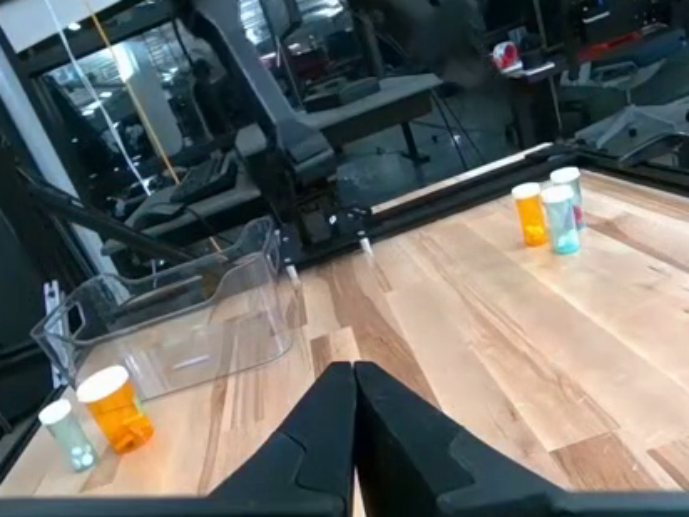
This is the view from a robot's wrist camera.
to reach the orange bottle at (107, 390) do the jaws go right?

no

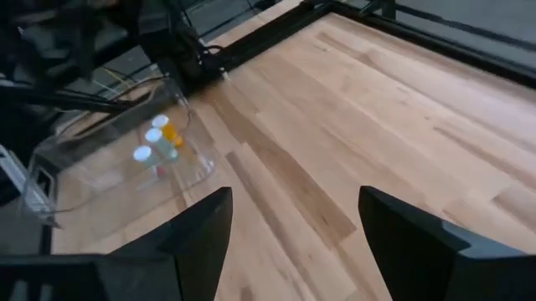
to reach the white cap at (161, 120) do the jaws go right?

no

